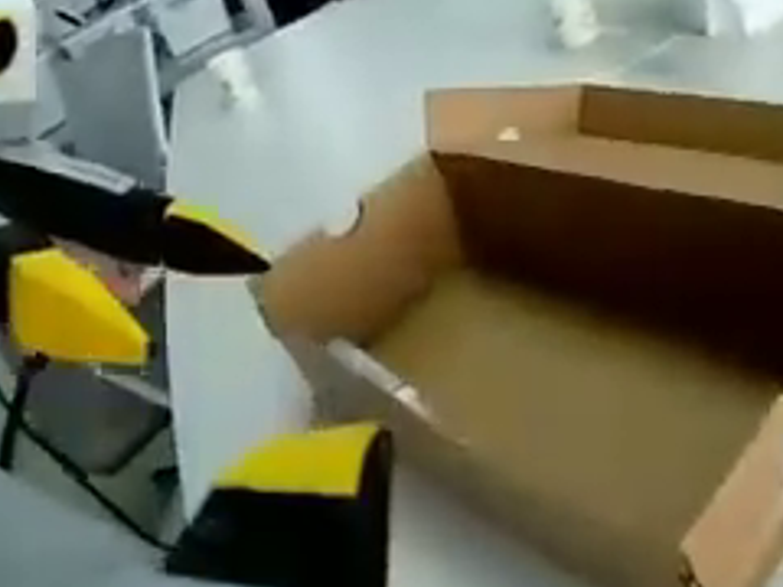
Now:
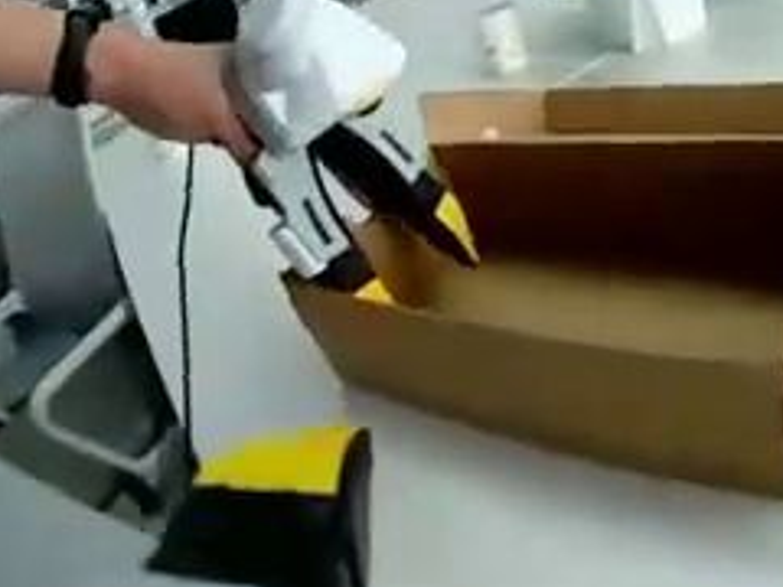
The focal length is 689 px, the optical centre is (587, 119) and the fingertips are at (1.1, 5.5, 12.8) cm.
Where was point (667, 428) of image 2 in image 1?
[582, 554]
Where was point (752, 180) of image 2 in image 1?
[756, 253]
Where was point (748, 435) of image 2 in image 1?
[662, 584]
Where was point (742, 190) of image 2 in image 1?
[750, 261]
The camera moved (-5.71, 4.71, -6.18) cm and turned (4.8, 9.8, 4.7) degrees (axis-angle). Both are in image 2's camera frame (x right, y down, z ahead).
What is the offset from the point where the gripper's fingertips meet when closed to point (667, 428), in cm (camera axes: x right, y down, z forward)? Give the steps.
In image 1: (582, 554)
Lens distortion: too large to triangulate
Depth: about 25.9 cm
Right of the camera: about 3.2 cm
Down from the camera: about 12.6 cm
Offset = (right, down, depth) - fingertips = (3.2, 12.6, 25.9) - (1.1, 5.5, 12.8) = (2.1, 7.1, 13.1) cm
Would closing now pinch that exact spot? no
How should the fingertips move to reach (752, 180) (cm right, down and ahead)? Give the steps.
In image 1: (756, 253)
Lens distortion: small
Without the rotation = (756, 253) rotated by (-4.8, -9.8, -4.7) degrees = (650, 300)
Shift in y = 300 - 180 = 120 px
Pixels from centre = 300 - 119 = 181 px
Depth = (focal length * move down - pixels from centre * move ahead) / shift = (689 * 4.71 - 181 * (-6.18)) / 120 = (3245.19 - (-1118.58)) / 120 = 4363.77 / 120 = 36.4 cm
Right of the camera: about 8.9 cm
Down from the camera: about 3.3 cm
Offset = (right, down, depth) - fingertips = (8.9, 3.3, 36.4) - (1.1, 5.5, 12.8) = (7.8, -2.2, 23.6) cm
Would closing now pinch that exact spot? no
